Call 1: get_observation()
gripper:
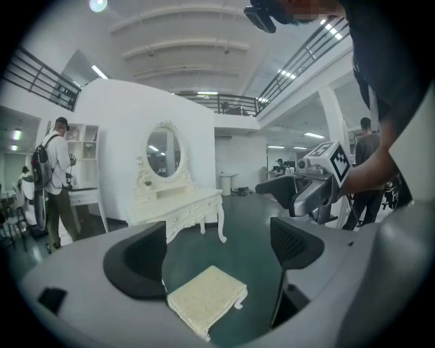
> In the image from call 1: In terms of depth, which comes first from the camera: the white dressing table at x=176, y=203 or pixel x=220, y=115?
white dressing table at x=176, y=203
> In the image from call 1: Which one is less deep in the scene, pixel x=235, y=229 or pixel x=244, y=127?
pixel x=235, y=229
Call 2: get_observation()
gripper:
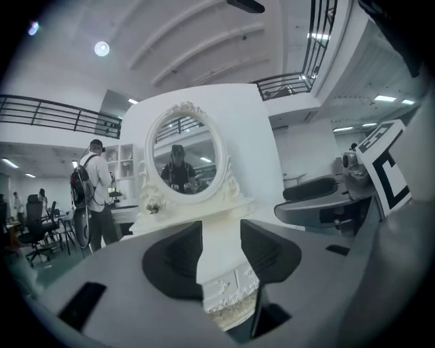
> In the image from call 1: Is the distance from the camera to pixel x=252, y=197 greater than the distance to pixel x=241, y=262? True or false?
true
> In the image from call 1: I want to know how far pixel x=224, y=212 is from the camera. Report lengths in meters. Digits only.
2.27
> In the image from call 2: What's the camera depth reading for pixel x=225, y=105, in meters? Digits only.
1.06
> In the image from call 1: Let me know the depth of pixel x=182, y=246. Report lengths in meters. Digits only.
1.14
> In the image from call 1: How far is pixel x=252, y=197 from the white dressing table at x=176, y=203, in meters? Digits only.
3.14
